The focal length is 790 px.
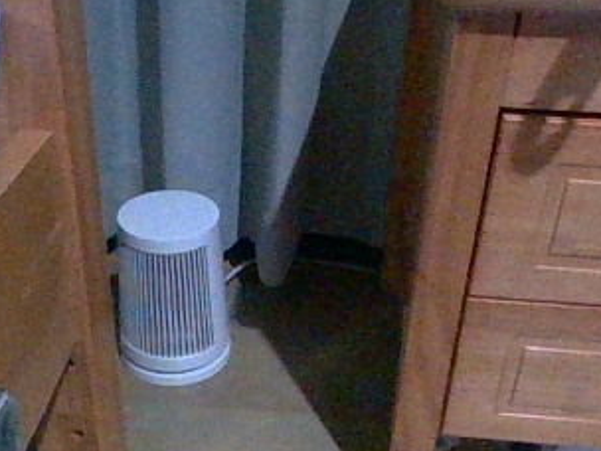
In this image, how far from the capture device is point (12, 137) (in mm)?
439

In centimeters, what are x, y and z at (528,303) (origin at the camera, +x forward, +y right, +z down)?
(56.1, 16.0, 5.5)

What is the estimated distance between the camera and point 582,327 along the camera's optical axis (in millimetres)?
565

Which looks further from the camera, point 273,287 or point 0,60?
point 273,287

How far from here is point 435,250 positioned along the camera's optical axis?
0.552 m

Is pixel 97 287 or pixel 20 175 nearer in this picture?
pixel 20 175

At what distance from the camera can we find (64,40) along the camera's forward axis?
1.432 ft

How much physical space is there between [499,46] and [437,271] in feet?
0.539

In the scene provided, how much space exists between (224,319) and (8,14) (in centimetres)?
53.6

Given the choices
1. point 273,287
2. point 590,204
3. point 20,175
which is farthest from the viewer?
point 273,287

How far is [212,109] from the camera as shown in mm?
881

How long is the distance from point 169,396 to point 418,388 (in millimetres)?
312

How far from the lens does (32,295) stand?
0.435 meters

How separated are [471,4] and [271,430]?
49.9 centimetres

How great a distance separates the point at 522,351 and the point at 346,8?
0.431 m

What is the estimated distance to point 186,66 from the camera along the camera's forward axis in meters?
0.850

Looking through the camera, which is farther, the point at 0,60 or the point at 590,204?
the point at 590,204

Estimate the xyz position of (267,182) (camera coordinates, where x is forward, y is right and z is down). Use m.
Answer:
(0.917, -0.038, -0.048)

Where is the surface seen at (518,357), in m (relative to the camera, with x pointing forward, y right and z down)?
(0.588, 0.161, 0.098)

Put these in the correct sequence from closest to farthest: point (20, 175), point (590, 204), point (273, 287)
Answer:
point (20, 175) < point (590, 204) < point (273, 287)

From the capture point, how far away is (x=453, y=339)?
0.595m

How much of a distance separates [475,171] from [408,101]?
0.303 meters

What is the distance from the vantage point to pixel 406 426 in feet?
2.164
